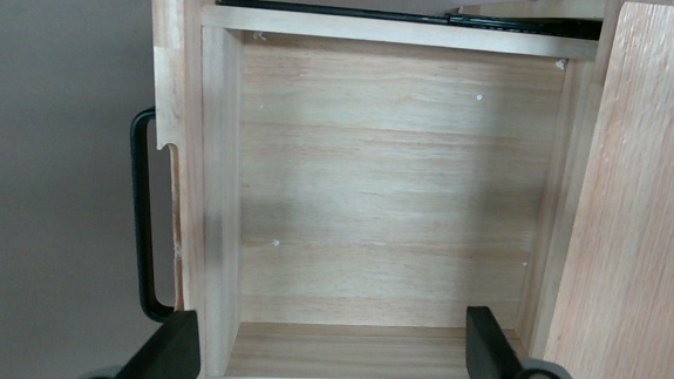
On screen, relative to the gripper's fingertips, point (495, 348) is lower.
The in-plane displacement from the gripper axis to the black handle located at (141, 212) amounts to 147 millimetres left and 21 millimetres down.
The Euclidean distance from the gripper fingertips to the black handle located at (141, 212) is 219 millimetres.
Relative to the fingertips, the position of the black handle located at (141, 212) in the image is higher.
